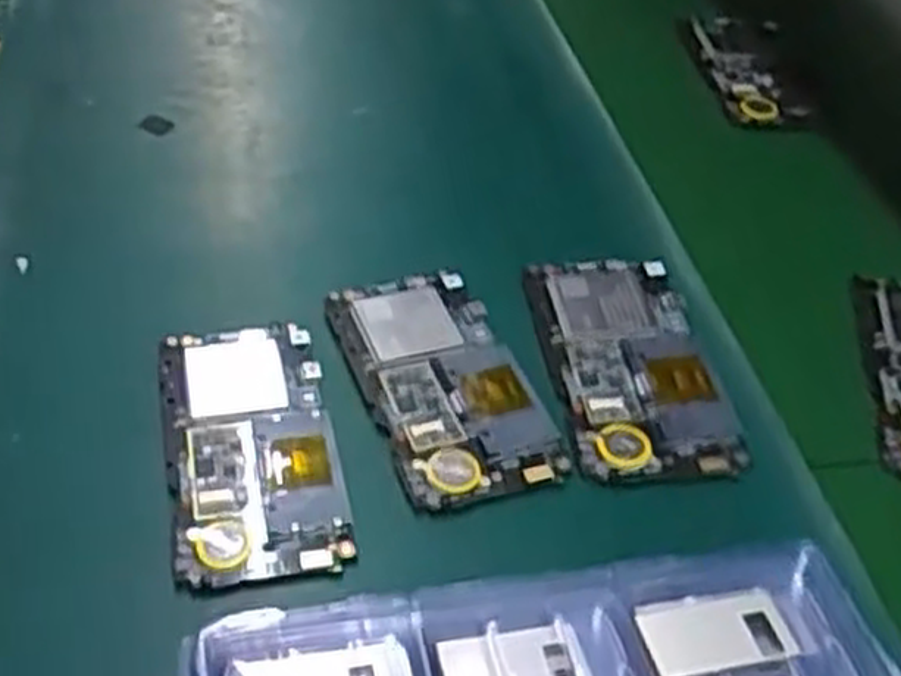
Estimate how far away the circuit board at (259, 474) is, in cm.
45.3
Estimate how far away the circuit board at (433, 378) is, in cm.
47.7
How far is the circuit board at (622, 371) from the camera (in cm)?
48.4
